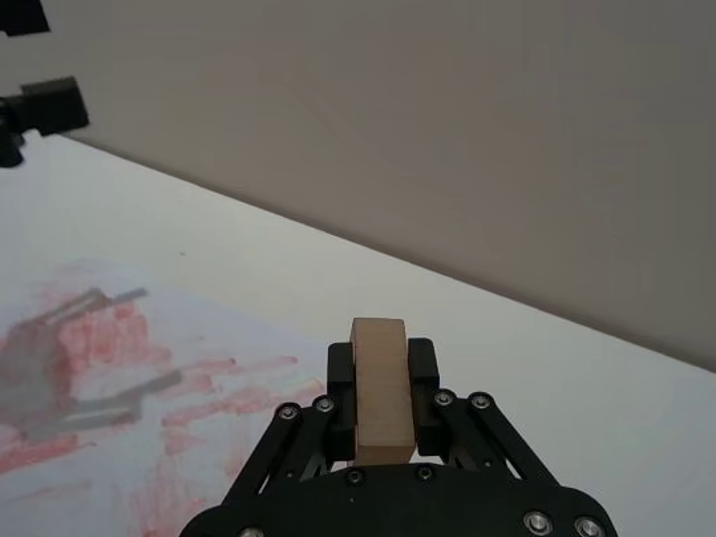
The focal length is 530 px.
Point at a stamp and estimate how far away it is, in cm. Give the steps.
Location: (381, 402)
Edges: (354, 391), (410, 389)
Span in pixels = sqrt((410 - 354)**2 + (391 - 389)**2) = 56 px
Physical span ~ 1.6 cm
Depth = focal length * physical span / span in pixels = 530 * 1.6 / 56 = 15.1 cm
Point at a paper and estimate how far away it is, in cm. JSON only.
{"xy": [102, 355], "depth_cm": 32.4}
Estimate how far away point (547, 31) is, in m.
0.292
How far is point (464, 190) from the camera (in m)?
0.369
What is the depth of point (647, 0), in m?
0.263
